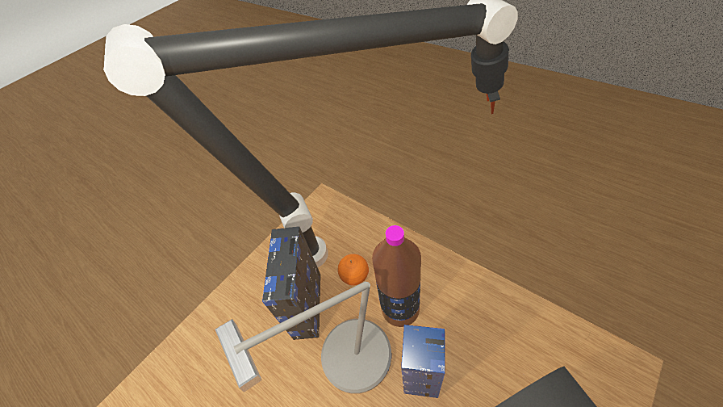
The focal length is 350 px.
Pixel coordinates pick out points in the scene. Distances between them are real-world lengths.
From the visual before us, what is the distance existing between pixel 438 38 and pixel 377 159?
1601 mm

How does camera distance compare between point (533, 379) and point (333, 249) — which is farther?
point (333, 249)

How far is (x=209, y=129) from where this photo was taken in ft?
1.771

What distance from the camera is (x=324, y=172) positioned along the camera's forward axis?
2.175 metres

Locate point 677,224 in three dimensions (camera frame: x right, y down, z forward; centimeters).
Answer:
(150.7, 10.2, 168.4)

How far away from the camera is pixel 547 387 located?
1.036 feet

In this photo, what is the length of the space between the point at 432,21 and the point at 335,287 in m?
0.607

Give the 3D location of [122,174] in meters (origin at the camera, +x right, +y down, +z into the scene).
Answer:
(-1.618, -0.199, 2.387)

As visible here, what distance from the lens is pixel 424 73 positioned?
2712mm

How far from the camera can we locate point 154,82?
451 millimetres

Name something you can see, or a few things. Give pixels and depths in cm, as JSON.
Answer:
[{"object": "bottle", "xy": [398, 277], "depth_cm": 60.5}, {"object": "box", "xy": [292, 281], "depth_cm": 64.8}]

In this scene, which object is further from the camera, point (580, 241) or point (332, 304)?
point (580, 241)

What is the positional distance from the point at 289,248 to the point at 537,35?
254.6 centimetres

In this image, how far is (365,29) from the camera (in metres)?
0.529

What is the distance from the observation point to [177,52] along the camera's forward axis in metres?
0.449

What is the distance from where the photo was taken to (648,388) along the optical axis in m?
0.663

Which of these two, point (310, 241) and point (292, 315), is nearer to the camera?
point (292, 315)

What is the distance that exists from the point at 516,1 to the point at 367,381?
2.607 metres
